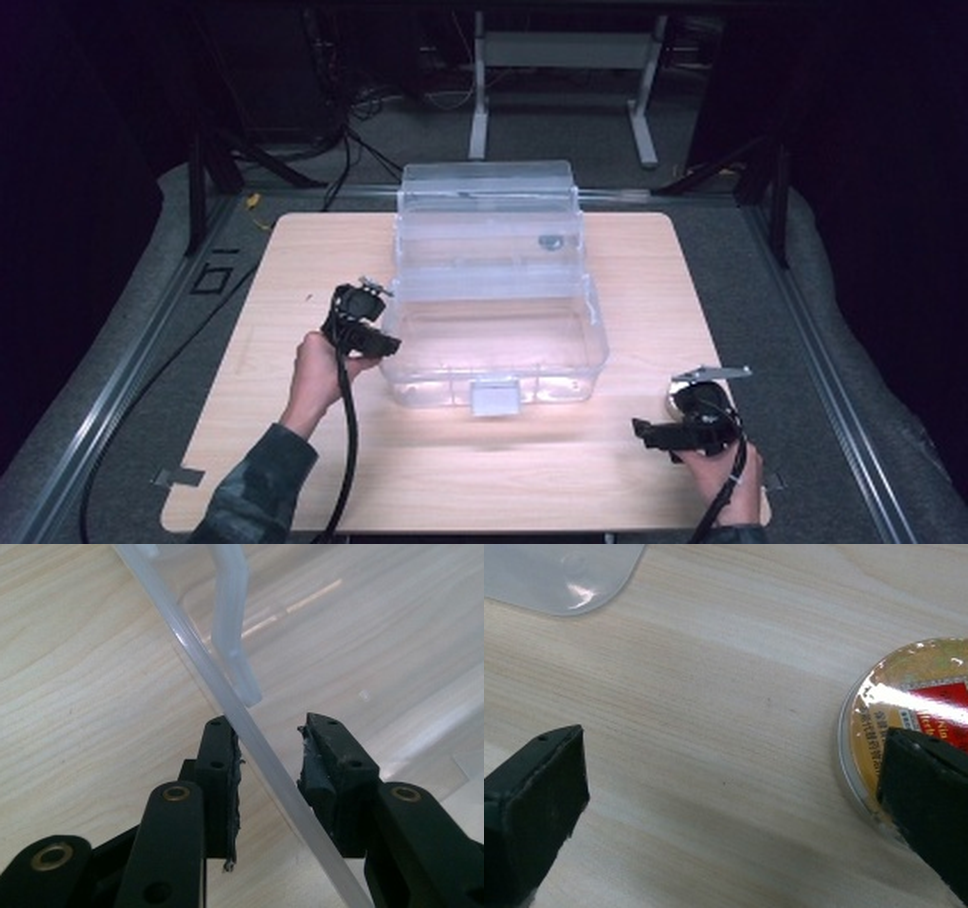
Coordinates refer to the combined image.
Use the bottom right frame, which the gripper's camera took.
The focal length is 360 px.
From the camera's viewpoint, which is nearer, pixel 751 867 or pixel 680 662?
pixel 751 867

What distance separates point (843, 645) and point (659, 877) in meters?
0.12

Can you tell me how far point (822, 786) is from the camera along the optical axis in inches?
5.28

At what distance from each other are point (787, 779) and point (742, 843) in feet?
0.09

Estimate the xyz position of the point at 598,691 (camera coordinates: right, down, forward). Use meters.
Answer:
(-0.053, -0.014, 0.147)

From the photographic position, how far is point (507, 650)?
0.505 ft

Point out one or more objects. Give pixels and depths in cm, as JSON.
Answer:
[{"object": "round gold-and-red disc", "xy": [947, 711], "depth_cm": 11.6}]

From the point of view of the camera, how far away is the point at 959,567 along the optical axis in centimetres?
15.9

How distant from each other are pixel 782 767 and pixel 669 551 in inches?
4.45

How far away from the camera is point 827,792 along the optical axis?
134 mm

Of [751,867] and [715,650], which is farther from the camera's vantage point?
[715,650]

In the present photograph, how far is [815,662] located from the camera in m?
0.15

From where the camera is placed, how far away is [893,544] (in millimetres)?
164

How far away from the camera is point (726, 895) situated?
4.89 inches

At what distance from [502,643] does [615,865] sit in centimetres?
11.0

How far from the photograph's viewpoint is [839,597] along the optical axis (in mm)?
157

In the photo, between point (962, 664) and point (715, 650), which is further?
point (715, 650)

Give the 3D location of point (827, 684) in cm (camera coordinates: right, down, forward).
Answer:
(4.0, -1.7, 14.6)
